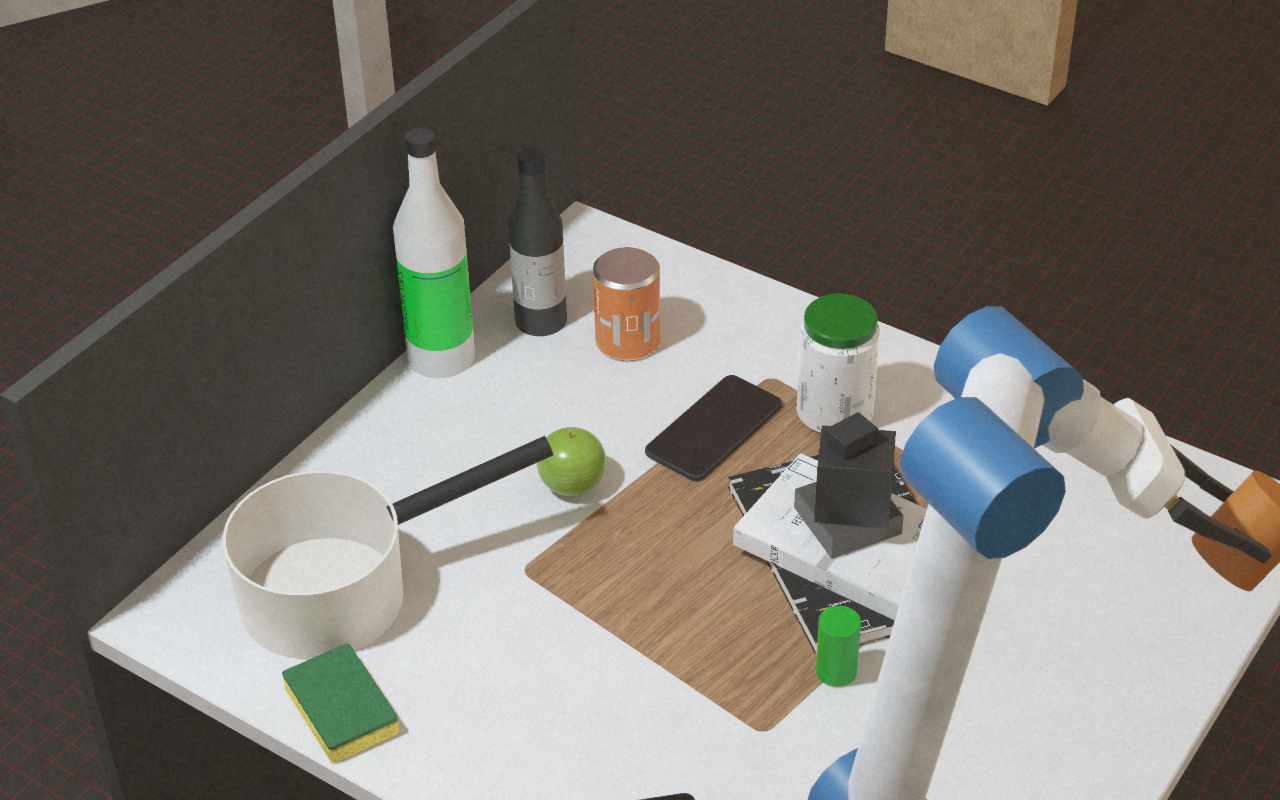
Operator: Range to point (265, 514)? A rough figure will do.
Robot: ~2.2 metres
Operator: Checking: how far is point (729, 264) from my camera right now? A rough figure will do.
Robot: ~2.6 metres
Operator: What's the depth of the jar at (837, 360) in this frame? A rough figure will do.
Robot: ~2.3 metres
Operator: What's the depth to the sponge at (340, 702)? A rough figure will do.
Robot: ~2.1 metres
